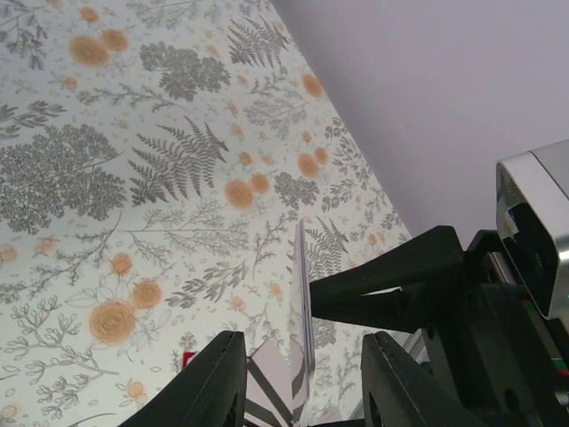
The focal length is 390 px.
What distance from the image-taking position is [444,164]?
67.7cm

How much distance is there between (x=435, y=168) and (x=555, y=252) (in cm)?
63.0

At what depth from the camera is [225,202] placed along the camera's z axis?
0.49 metres

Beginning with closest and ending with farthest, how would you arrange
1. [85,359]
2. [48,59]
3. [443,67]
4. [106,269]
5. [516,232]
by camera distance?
[516,232]
[85,359]
[106,269]
[48,59]
[443,67]

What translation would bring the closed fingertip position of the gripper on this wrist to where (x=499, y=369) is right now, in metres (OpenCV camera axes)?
(0.074, 0.023, 0.043)

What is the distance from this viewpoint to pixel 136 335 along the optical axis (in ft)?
1.23

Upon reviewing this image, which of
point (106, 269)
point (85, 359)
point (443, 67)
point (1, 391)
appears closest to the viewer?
point (1, 391)

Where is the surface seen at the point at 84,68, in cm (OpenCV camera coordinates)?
(-22.5, -16.2, 43.7)

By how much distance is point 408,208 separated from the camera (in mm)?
731

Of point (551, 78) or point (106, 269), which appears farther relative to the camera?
point (551, 78)

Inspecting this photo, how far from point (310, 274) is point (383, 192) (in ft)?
0.85

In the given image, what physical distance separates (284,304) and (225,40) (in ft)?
1.33

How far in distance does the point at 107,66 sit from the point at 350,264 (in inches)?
16.48

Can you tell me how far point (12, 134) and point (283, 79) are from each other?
1.317 ft

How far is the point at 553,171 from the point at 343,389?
456mm

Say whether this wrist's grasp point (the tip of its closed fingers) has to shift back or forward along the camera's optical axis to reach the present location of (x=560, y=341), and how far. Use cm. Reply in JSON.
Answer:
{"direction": "forward", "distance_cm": 3.9}

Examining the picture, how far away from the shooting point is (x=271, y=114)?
0.60 meters

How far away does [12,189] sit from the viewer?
355 millimetres

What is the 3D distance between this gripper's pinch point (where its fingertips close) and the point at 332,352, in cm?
44.2

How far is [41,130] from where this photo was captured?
38.7 cm

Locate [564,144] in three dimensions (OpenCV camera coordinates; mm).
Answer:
(86, -21, 115)

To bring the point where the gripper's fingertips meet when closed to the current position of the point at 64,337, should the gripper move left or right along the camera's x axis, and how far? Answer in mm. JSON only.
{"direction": "left", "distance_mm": 196}

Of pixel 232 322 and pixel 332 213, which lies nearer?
pixel 232 322

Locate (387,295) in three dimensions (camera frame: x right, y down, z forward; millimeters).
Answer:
(54, 43, 201)

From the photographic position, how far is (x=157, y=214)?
429mm

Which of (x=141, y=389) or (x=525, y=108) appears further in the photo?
(x=525, y=108)

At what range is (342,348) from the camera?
0.52m
